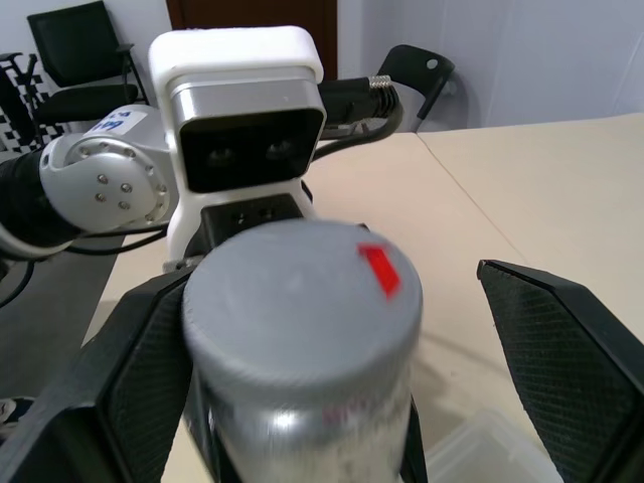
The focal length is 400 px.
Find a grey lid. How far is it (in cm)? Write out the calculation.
Position in the image: (292, 322)
Opposite edges: (183, 312), (421, 312)
Span in the image = 421 − 183 = 238 px
True span ≈ 4.6 cm
Depth = focal length × true span / span in the image = 400 × 4.6 / 238 = 7.7 cm
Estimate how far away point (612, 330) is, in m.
0.07
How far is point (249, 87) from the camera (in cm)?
10.6
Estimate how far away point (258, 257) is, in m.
0.09
